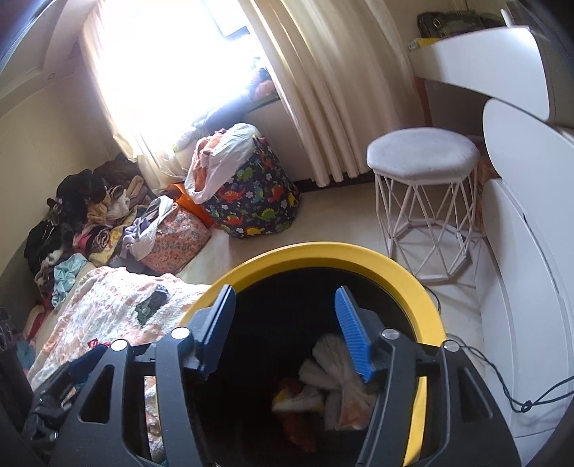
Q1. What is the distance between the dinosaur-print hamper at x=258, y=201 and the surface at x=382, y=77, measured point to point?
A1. Estimated: 86.0 cm.

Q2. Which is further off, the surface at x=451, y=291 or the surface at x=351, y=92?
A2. That would be the surface at x=351, y=92.

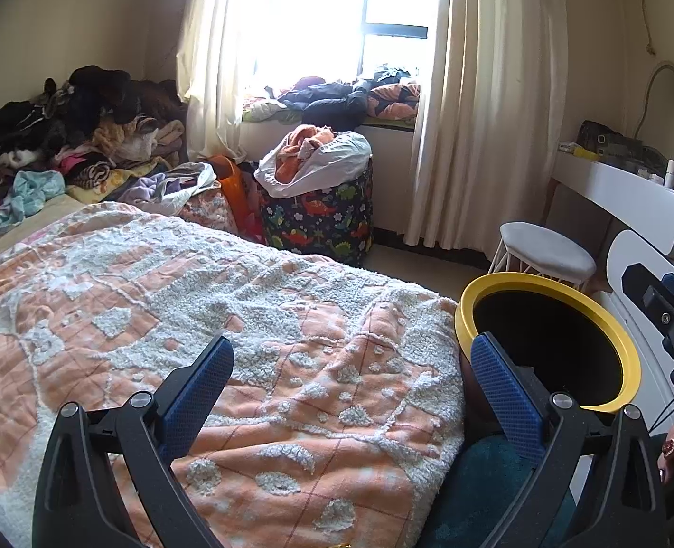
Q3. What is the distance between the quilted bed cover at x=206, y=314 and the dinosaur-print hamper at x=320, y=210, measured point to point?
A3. Estimated: 89.7 cm.

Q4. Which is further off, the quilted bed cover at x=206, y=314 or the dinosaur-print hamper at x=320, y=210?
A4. That would be the dinosaur-print hamper.

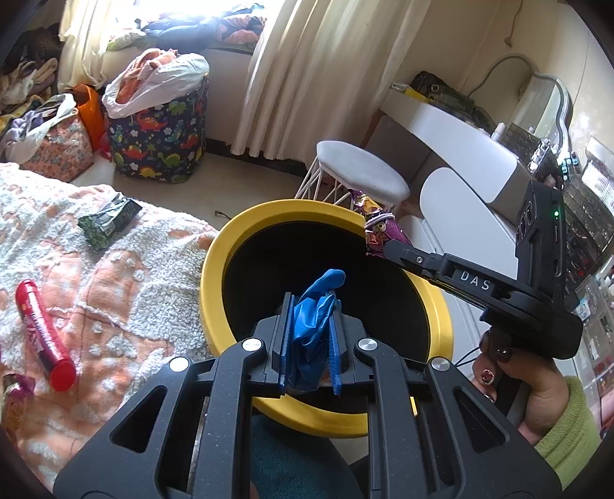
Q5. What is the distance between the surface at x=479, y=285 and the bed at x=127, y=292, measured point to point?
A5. Estimated: 25.6 cm.

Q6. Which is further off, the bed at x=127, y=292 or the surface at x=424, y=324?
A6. That would be the surface at x=424, y=324.

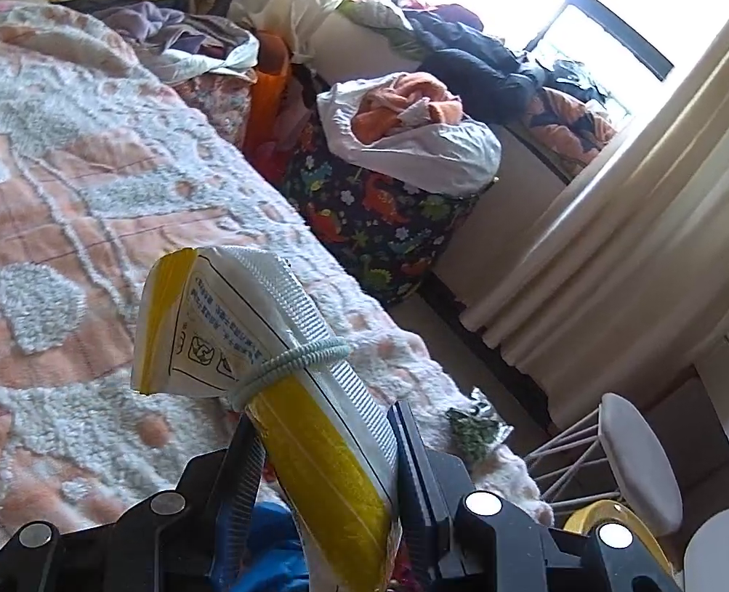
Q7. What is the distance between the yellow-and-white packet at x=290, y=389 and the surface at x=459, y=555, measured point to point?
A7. Estimated: 4.5 cm.

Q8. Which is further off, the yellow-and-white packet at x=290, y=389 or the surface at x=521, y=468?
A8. That would be the surface at x=521, y=468.

